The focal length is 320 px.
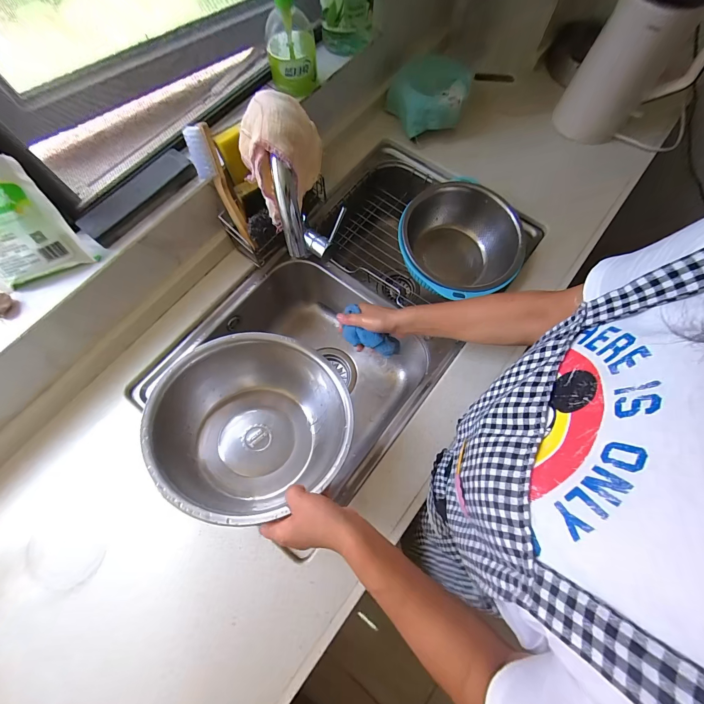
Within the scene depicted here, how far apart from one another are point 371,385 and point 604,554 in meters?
0.612

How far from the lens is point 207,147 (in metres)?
0.487

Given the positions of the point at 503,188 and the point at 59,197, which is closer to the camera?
the point at 59,197

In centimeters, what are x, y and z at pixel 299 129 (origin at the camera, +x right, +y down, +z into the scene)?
(-5.9, -24.9, 36.2)

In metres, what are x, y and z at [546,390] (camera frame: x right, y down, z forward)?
(0.158, 0.031, 0.264)

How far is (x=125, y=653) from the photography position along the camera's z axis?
461 mm

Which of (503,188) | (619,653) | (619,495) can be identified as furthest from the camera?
(503,188)

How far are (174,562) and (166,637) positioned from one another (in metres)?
0.096

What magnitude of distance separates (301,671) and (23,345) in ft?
1.984

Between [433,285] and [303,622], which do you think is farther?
[433,285]

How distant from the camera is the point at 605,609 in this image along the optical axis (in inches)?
6.41

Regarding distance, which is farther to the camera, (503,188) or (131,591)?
(503,188)

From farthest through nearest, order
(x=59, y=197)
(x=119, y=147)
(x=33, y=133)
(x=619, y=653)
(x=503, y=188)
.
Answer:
(x=503, y=188), (x=119, y=147), (x=33, y=133), (x=59, y=197), (x=619, y=653)

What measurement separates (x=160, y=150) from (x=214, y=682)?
2.588ft

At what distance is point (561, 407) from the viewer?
24.8cm

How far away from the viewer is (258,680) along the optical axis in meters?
0.445

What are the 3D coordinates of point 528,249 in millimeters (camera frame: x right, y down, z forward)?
(387, -225, 710)

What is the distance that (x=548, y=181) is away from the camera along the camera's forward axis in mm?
829

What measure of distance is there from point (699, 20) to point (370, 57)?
1.911 ft

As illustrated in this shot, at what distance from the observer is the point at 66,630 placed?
46.8cm

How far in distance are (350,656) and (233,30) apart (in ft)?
5.438

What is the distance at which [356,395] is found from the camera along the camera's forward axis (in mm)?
776

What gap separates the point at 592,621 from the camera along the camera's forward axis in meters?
0.163
